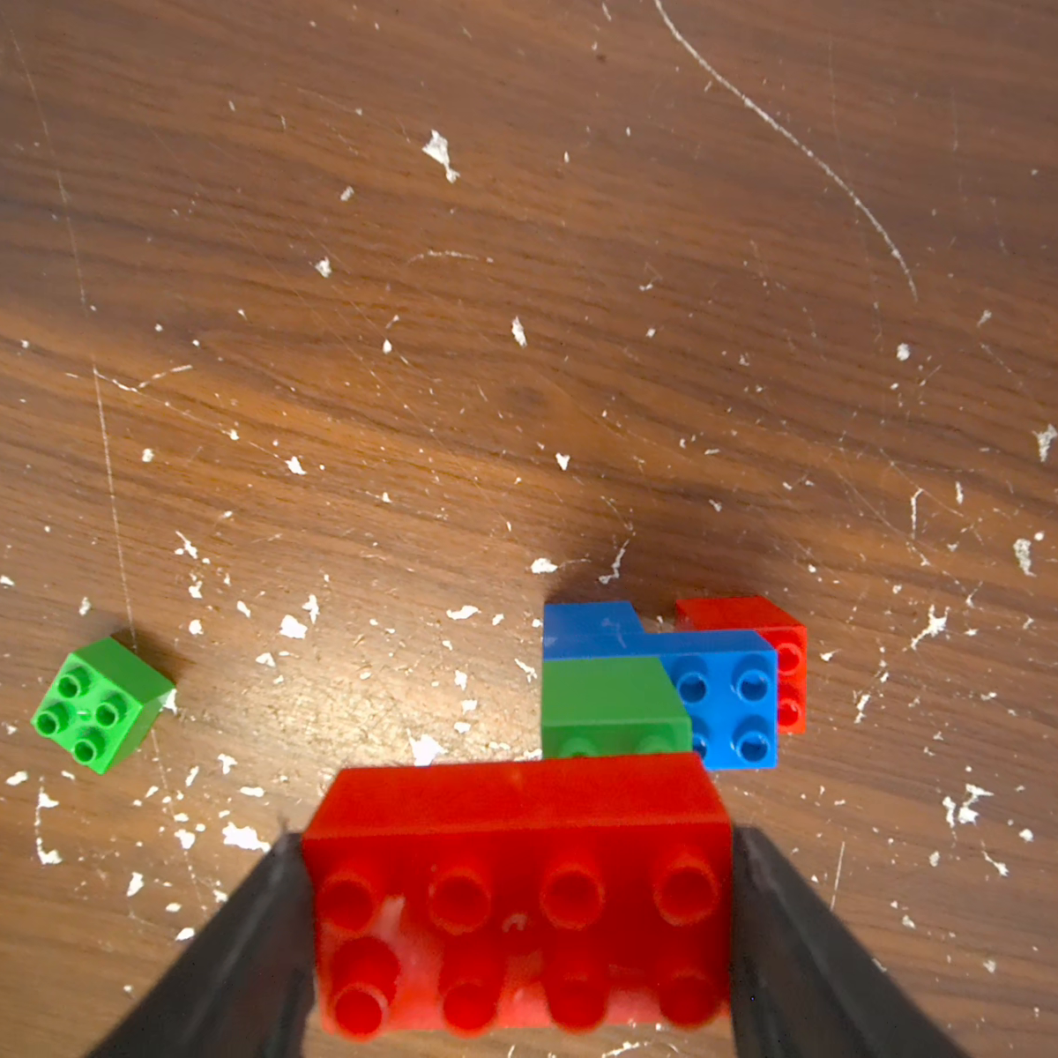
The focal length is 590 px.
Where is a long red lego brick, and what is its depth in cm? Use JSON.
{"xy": [518, 890], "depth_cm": 8.3}
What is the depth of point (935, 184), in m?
0.193
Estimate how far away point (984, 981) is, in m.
0.224
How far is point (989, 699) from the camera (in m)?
0.211
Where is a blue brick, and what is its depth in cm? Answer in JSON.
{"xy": [718, 666], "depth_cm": 15.8}
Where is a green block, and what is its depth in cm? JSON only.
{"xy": [108, 696], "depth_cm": 21.3}
